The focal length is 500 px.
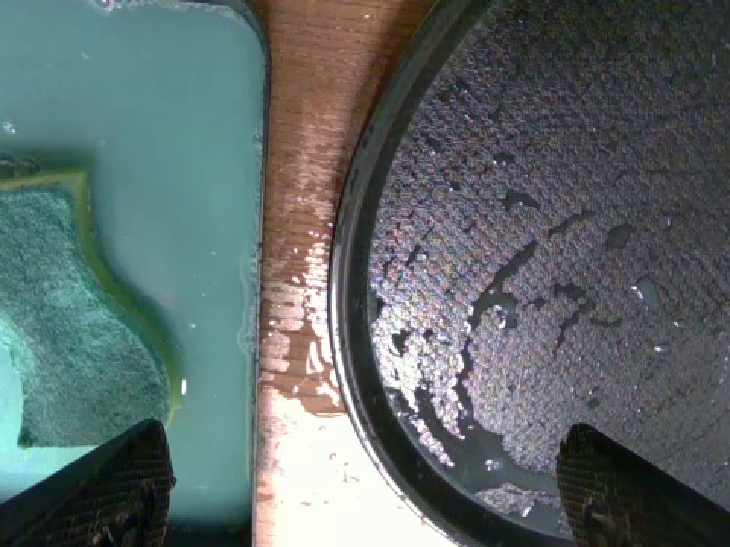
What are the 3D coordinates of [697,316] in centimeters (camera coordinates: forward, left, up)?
(22.7, -15.3, -2.0)

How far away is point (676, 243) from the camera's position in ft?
0.696

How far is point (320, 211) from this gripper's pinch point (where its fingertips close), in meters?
0.127

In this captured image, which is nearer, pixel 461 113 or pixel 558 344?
pixel 461 113

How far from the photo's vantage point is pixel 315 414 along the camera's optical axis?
246 millimetres

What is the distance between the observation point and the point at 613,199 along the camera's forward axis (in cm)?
20.4

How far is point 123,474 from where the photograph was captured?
78mm

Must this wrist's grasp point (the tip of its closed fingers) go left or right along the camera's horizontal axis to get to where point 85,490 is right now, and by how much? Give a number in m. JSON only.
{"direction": "left", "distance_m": 0.037}

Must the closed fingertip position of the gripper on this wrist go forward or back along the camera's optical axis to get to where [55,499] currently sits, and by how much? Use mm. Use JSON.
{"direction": "back", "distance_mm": 32}

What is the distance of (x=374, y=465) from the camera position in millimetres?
237

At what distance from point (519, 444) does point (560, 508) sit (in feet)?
0.175

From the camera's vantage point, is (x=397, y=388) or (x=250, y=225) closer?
(x=250, y=225)

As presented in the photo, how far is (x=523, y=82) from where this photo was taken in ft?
0.609

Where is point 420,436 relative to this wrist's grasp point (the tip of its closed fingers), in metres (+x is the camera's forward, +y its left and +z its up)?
(0.157, -0.030, -0.050)

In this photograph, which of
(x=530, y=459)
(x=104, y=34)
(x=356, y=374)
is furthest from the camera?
(x=530, y=459)

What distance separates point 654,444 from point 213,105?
26.7 centimetres

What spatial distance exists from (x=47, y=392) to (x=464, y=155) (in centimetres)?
19.7

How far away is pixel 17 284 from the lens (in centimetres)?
18.8

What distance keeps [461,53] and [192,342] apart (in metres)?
0.165

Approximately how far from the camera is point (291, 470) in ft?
0.853

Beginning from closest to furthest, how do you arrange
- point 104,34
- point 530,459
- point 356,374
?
point 104,34 < point 356,374 < point 530,459

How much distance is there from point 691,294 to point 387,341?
0.139 metres

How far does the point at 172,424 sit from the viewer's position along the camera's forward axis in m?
0.242

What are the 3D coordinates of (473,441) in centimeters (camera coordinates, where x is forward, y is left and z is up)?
(25.3, -5.6, -8.6)

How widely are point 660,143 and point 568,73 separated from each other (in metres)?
0.049

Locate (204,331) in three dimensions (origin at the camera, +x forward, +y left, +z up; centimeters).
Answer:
(22.1, 7.2, -2.6)

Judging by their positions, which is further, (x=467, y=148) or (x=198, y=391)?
(x=198, y=391)
